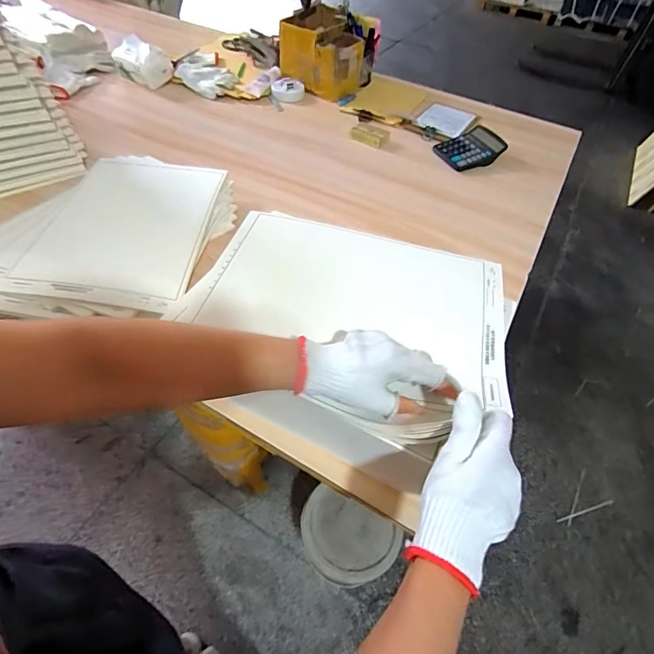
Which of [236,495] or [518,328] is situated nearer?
[236,495]

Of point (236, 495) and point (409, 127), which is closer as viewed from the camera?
point (409, 127)

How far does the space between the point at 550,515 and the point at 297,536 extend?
0.779m

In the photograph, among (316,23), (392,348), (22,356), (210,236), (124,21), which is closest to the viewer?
(22,356)

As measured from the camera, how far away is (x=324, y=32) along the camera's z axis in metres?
1.102

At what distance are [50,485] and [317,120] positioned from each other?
1362 mm

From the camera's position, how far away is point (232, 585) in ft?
3.692

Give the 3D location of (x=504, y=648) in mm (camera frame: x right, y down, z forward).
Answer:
(457, 827, 1040)

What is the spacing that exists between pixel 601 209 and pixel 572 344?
1162 millimetres

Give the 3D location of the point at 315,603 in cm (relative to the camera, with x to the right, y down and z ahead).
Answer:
(-3.2, 75.4, 110.1)

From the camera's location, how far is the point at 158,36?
5.046 feet

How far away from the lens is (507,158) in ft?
3.277

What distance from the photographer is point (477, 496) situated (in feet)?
1.033

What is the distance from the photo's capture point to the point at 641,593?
1126mm

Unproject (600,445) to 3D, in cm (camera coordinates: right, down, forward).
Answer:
(94.1, 40.9, 139.2)

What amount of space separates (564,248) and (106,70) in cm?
206.8

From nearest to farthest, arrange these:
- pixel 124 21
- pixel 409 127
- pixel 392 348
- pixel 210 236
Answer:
pixel 392 348 → pixel 210 236 → pixel 409 127 → pixel 124 21

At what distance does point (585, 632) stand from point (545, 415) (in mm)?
632

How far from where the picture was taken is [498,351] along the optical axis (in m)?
0.476

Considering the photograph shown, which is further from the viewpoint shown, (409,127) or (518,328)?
(518,328)

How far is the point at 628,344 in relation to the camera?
168.2 cm

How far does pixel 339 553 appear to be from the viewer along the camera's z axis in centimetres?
96.7

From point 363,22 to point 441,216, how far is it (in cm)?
70.0
